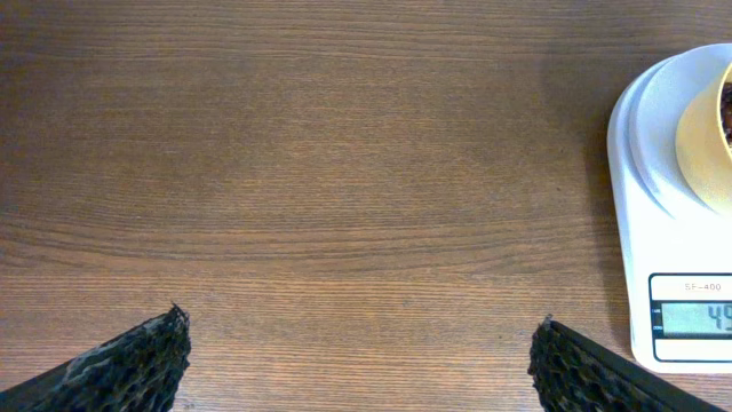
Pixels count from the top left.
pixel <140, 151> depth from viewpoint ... 0.286 m
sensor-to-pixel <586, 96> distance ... 0.291 m
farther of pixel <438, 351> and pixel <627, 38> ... pixel <627, 38>
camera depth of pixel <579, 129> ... 0.285 m
